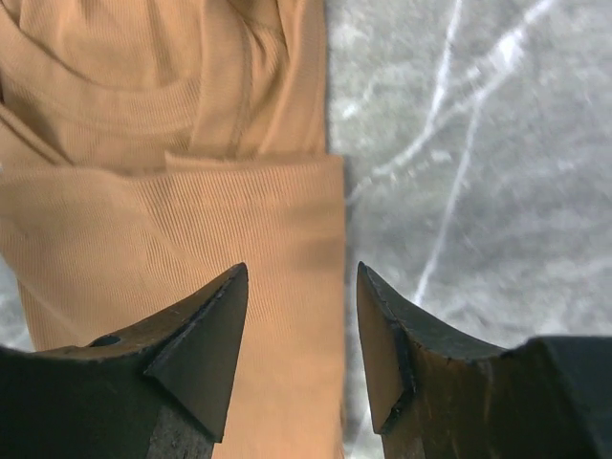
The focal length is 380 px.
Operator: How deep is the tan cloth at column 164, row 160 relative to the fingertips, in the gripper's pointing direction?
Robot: 76mm
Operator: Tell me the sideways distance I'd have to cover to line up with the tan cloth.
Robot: left: 76mm
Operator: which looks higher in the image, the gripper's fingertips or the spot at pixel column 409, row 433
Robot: the gripper's fingertips
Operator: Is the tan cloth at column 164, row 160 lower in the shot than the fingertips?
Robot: no
